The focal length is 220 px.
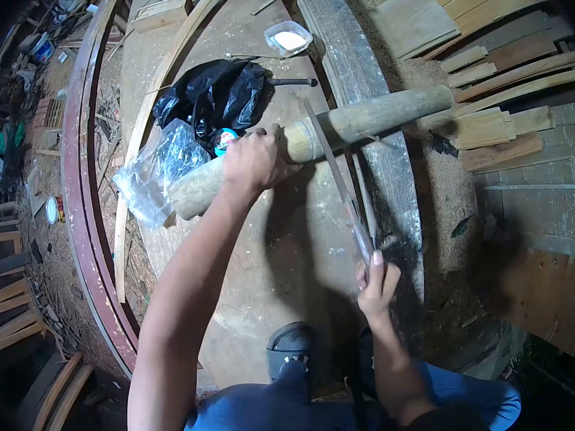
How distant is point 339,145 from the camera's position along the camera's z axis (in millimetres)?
423

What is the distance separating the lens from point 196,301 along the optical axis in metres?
0.222

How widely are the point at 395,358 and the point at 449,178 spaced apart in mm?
1162

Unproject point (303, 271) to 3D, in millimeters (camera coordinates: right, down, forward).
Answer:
(34, 122, 472)

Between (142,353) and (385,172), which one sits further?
(385,172)

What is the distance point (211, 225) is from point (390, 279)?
264 mm

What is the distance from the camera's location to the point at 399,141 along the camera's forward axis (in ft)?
1.531

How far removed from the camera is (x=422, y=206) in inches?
41.31

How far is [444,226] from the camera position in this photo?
1.066 m

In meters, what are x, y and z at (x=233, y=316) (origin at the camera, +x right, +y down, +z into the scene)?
(-0.123, 0.230, 0.459)

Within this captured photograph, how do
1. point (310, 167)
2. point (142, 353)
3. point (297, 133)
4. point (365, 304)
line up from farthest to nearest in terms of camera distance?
point (310, 167), point (297, 133), point (365, 304), point (142, 353)

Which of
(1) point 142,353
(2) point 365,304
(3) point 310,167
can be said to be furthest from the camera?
(3) point 310,167

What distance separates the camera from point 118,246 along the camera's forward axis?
16.16 inches

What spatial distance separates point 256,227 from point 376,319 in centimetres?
28.9

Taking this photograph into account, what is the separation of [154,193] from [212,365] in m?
0.447

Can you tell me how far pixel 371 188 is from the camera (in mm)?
476

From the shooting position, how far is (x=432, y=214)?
1.054m

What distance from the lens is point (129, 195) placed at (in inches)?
14.55

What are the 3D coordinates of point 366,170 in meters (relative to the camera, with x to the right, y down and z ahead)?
(0.180, -0.104, 0.477)

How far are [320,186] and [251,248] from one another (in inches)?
7.63

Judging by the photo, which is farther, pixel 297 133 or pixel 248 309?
pixel 248 309

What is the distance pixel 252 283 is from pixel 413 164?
1038mm
